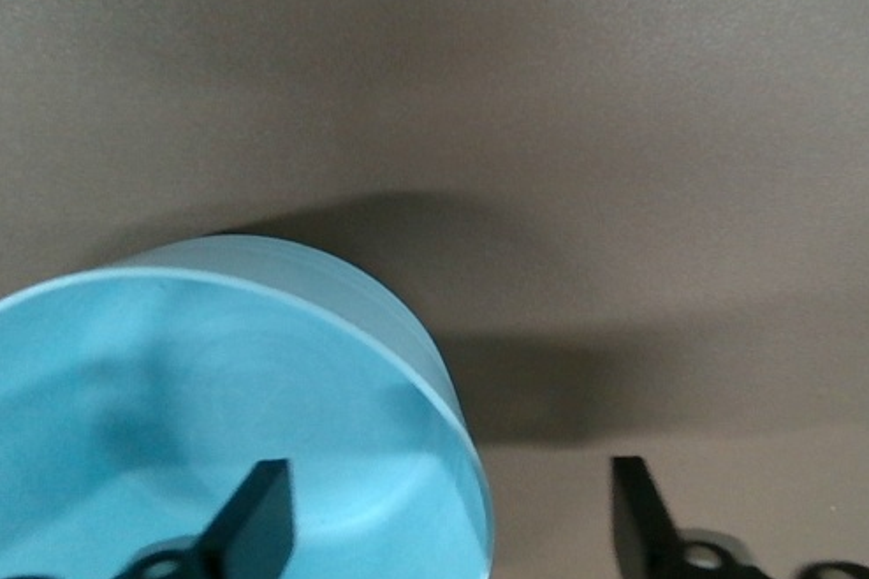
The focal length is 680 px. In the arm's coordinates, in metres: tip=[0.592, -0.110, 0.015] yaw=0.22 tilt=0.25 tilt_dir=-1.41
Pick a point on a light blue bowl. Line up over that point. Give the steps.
Light blue bowl: pixel (108, 402)
Spot straight below the gripper: (453, 465)
Offset right in the picture ~ -0.092 m
Offset up in the picture ~ 0.011 m
Picture right, in the arm's axes = (cos(yaw), sin(yaw)) = (cos(0.22), sin(0.22)) = (0.976, 0.218)
Picture up, in the arm's axes = (-sin(yaw), cos(yaw)) = (-0.218, 0.976)
Move = offset right * picture right + offset up * picture up = -0.092 * (0.976, 0.218) + 0.011 * (-0.218, 0.976) = (-0.092, -0.009) m
Target = tip + move = (0.592, -0.110) + (-0.092, -0.009) = (0.500, -0.119) m
Distance to move = sqrt((-0.092)**2 + (-0.009)**2) = 0.092 m
Lined up before moving (within 0.02 m)? 0.092 >= 0.02, so no
